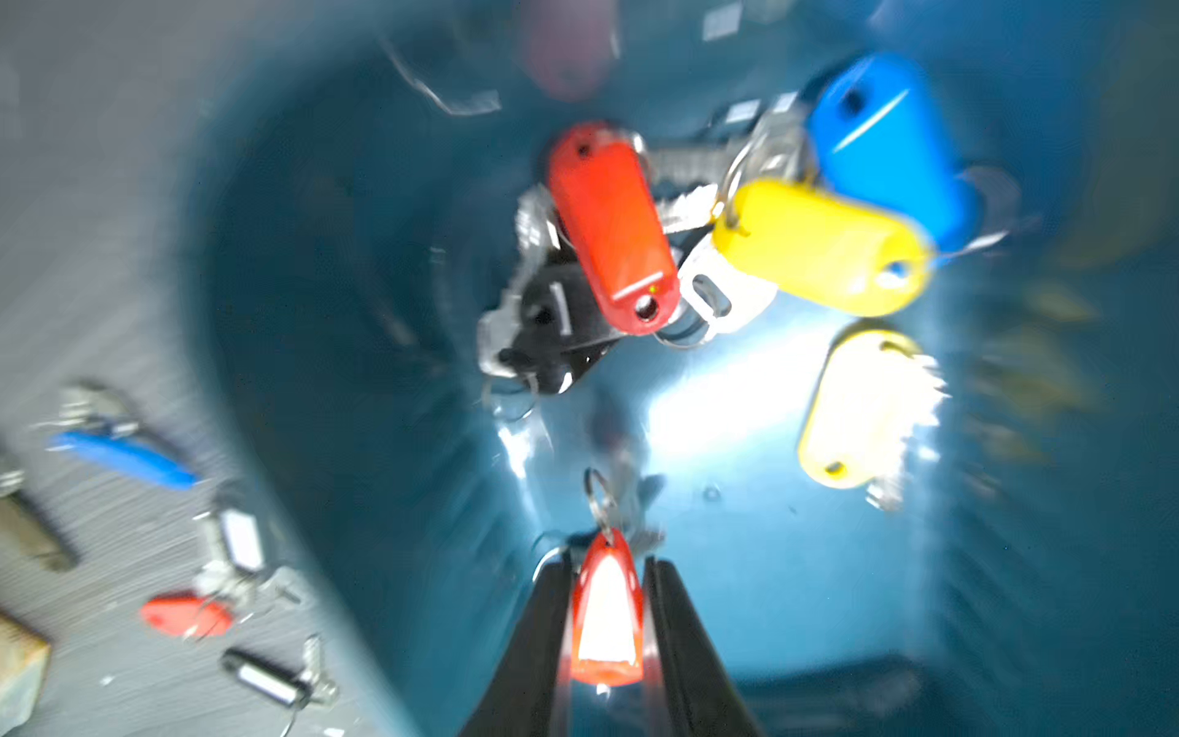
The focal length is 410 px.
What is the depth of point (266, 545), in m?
0.171
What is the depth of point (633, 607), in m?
0.075
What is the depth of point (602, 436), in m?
0.133
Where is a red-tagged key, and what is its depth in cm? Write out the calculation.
Location: (603, 201)
Edges: (578, 126), (649, 333)
Size in the image = sqrt((649 - 578)^2 + (333 - 126)^2) = 219 px
Actual size: about 4.8 cm
Depth = focal length * actual size / size in the image = 410 * 4.8 / 219 = 9.0 cm
